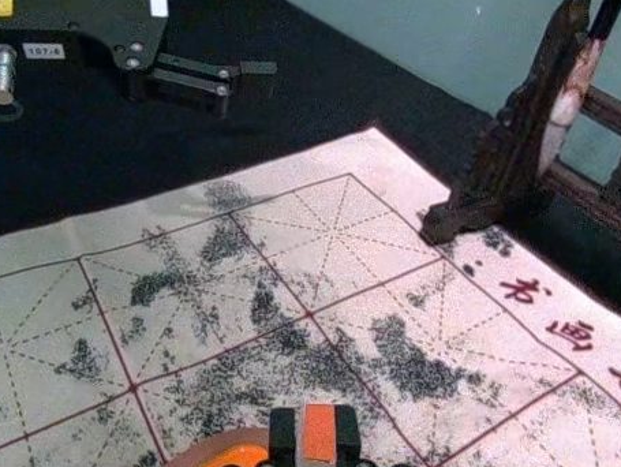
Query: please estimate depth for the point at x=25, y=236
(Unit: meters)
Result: It's 0.317 meters away.
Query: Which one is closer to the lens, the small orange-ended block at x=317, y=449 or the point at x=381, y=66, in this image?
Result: The small orange-ended block at x=317, y=449, by the look of it.
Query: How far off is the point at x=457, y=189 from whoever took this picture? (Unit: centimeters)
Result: The camera is 32.5 centimeters from the point at x=457, y=189.
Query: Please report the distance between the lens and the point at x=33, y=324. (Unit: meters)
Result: I'd estimate 0.269 meters.
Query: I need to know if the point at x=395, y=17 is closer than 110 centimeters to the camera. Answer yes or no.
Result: yes
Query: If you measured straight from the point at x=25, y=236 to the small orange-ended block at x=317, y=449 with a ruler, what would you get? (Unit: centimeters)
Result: roughly 25.0 centimeters
